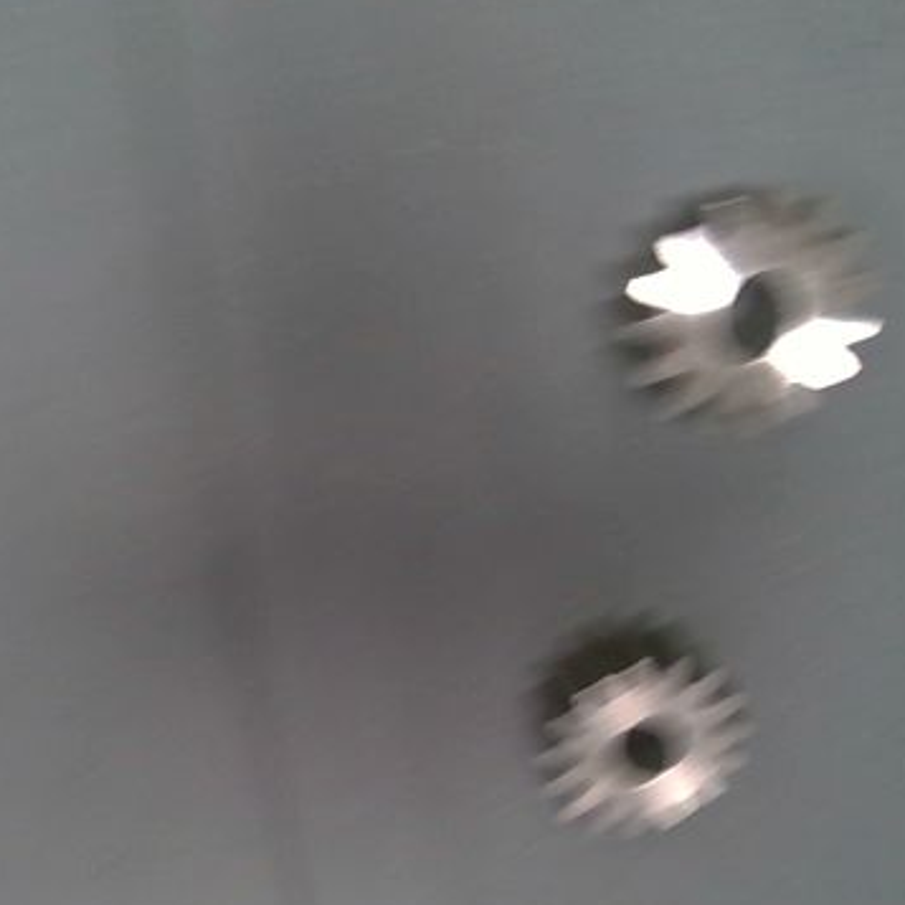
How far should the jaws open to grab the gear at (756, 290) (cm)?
Around 4.8 cm across.

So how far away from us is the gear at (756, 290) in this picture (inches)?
I'd estimate 7.5 in.

